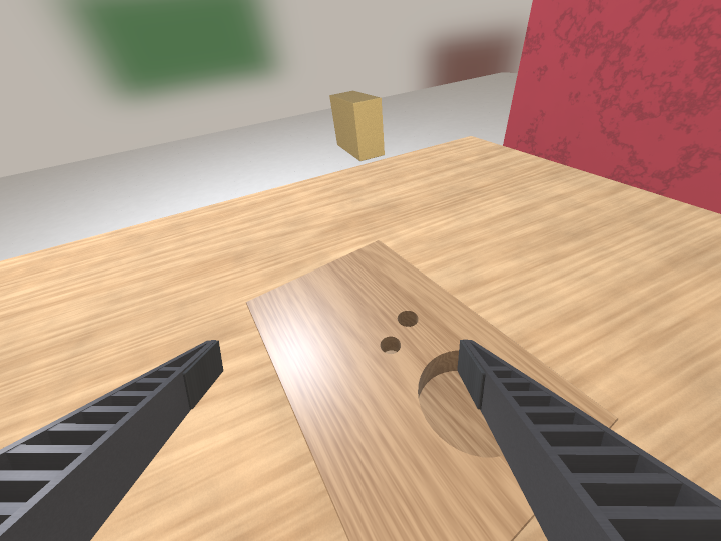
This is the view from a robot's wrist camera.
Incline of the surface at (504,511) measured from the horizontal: 0°
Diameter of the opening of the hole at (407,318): 1.3 cm
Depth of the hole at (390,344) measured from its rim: 1.4 cm
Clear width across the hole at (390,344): 1.2 cm
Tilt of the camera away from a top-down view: 50°
